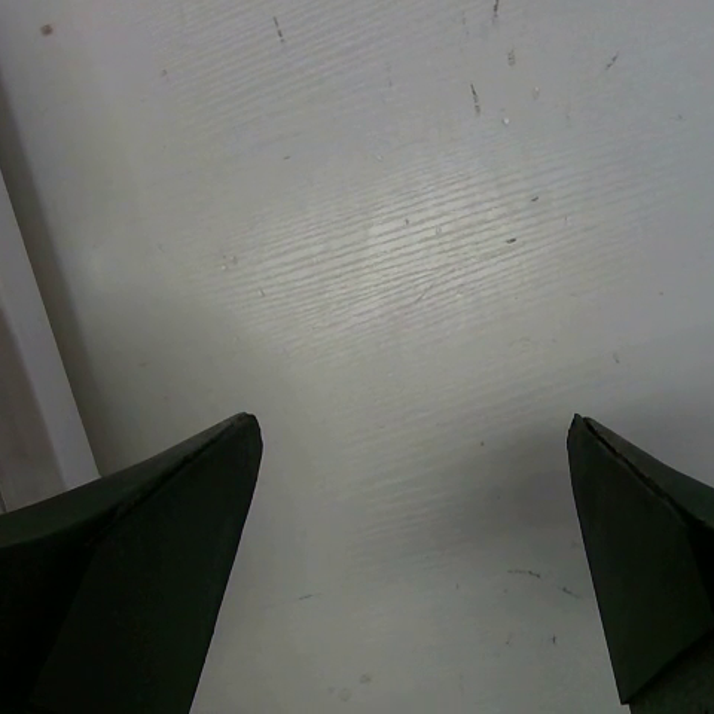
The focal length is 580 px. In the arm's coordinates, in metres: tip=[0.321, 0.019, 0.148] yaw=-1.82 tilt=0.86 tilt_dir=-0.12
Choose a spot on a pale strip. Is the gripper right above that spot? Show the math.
Pale strip: pixel (21, 298)
Spot straight below the gripper: (468, 390)
Offset right in the image ≈ -0.215 m
Offset up in the image ≈ 0.044 m
Image right, in the arm's axes = (cos(yaw), sin(yaw)) = (cos(-1.82), sin(-1.82)) = (-0.247, -0.969)
Image up, in the arm's axes = (-sin(yaw), cos(yaw)) = (0.969, -0.247)
Move = offset right × image right + offset up × image up = -0.215 × (-0.247, -0.969) + 0.044 × (0.969, -0.247) = (0.096, 0.197) m
Goal = tip + move = (0.321, 0.019) + (0.096, 0.197) = (0.417, 0.216) m
Length of the move = √(0.096² + 0.197²) = 0.219 m
Lined up (within 0.02 m)? 0.219 ≥ 0.02, so no
